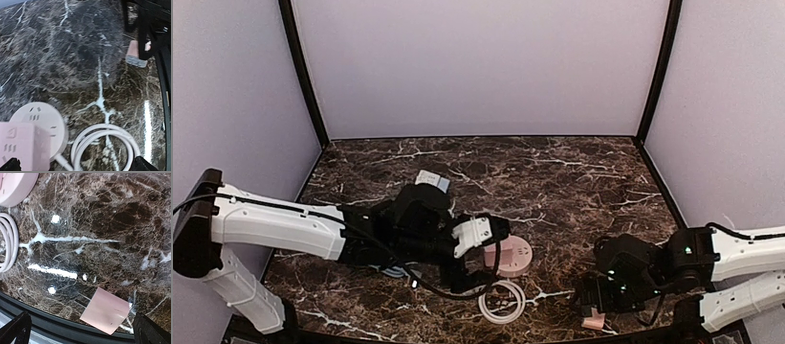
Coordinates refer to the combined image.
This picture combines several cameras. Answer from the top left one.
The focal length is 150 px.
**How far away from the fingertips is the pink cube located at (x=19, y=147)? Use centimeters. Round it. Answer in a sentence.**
The gap from the gripper tips to the pink cube located at (x=19, y=147) is around 9 centimeters.

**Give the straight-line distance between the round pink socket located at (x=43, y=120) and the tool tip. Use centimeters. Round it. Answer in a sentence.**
The gap from the gripper tips to the round pink socket located at (x=43, y=120) is around 14 centimeters.

